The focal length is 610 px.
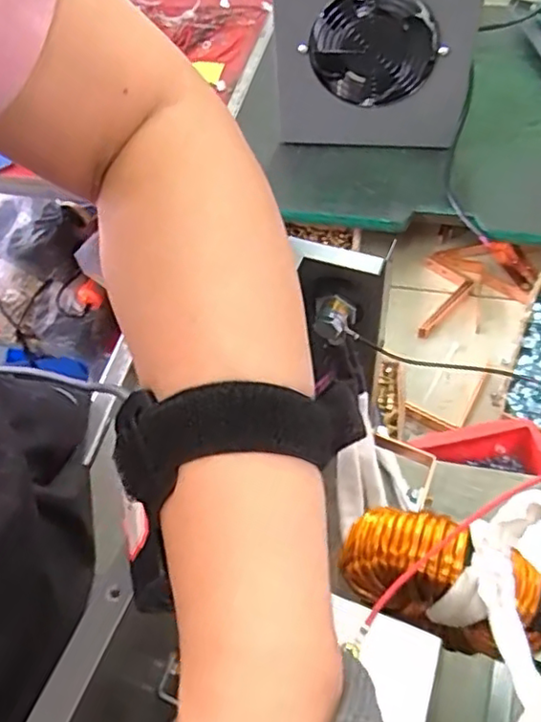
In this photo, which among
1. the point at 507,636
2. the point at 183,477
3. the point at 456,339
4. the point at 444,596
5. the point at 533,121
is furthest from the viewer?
the point at 533,121

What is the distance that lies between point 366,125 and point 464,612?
0.61m

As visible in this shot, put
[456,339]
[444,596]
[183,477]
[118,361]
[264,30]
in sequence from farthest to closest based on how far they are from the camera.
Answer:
1. [264,30]
2. [456,339]
3. [118,361]
4. [444,596]
5. [183,477]

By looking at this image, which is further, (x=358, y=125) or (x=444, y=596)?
(x=358, y=125)

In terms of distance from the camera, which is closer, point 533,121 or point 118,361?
point 118,361

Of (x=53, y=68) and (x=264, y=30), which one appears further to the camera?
(x=264, y=30)

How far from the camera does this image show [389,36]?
0.66 m

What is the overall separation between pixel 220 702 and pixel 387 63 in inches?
26.65

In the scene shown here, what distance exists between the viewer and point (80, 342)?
1.19m

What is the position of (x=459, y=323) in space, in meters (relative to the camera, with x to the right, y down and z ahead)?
(0.224, -0.046, 0.717)

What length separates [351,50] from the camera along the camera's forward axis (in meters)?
0.67

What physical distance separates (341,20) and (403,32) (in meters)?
0.07

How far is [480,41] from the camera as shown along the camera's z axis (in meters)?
0.90

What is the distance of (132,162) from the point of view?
21.0 centimetres

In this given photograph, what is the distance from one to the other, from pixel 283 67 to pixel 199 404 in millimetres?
658

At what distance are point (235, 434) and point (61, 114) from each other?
123 mm

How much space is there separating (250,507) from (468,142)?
0.73 m

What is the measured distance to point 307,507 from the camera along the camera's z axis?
19.0 centimetres

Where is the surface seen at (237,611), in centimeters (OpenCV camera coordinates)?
(-0.8, 6.3, 16.5)

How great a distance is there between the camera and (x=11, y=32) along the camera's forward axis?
170mm

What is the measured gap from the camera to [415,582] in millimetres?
338

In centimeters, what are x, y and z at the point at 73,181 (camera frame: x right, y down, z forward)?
(-7.5, -6.8, 22.4)

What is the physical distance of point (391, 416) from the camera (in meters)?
0.63
